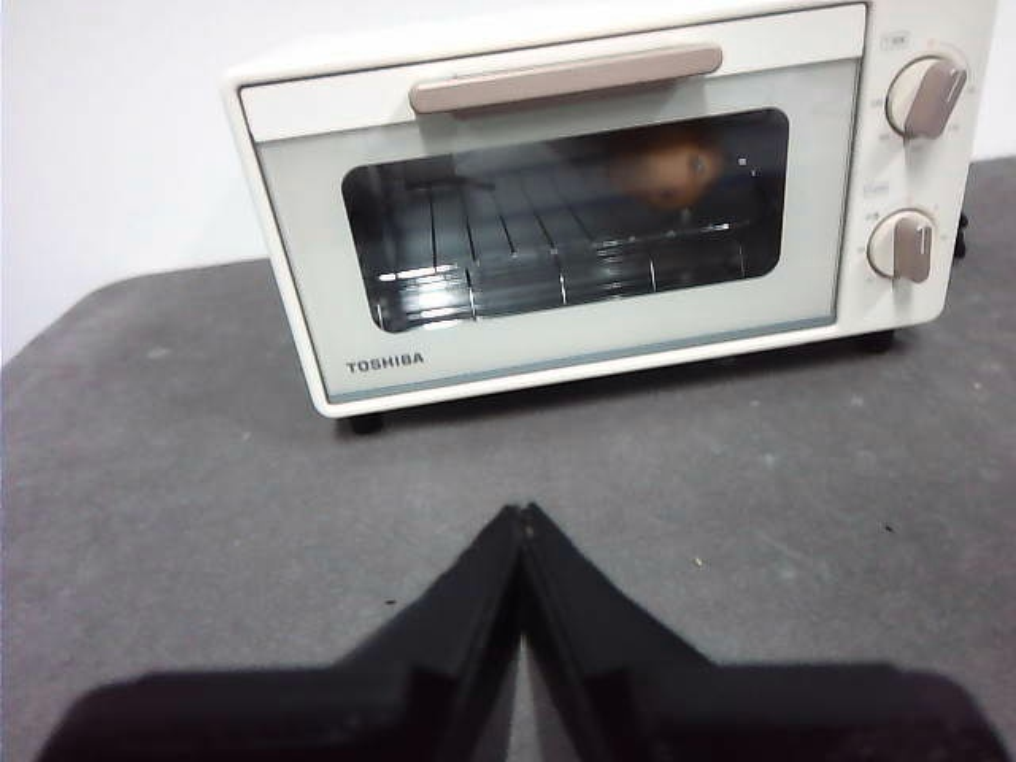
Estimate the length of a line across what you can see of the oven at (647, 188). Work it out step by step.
Physical size ≈ 35.6 cm
Opposite edges: (268, 249), (972, 137)
Size in pixels = √((972 − 268)² + (249 − 137)²) = 713 px
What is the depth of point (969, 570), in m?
0.29
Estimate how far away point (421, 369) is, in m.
0.40
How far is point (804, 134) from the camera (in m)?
0.36
